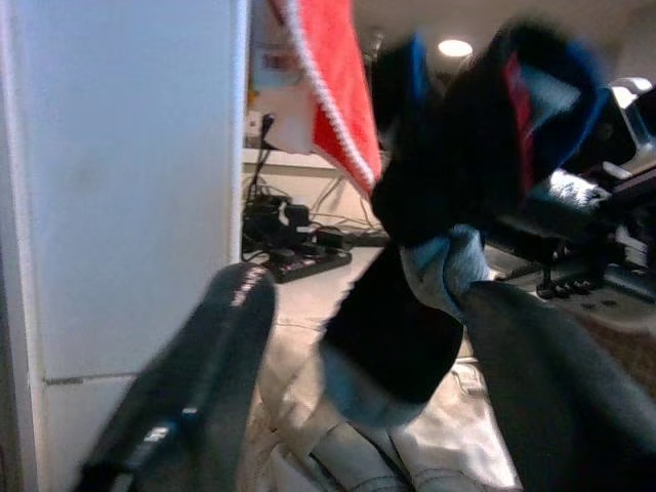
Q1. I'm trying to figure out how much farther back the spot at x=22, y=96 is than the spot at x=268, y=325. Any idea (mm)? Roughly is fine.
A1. Looks like 139 millimeters.

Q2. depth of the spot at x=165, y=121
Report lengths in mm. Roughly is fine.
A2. Depth: 257 millimeters.

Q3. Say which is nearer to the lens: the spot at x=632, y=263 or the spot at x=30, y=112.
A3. Going with the spot at x=632, y=263.

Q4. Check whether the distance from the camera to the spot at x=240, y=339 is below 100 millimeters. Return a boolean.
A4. True

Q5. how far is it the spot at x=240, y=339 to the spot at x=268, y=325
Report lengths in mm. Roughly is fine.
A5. About 16 millimeters apart.

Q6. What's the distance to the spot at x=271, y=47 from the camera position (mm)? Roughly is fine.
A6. That's 444 millimeters.

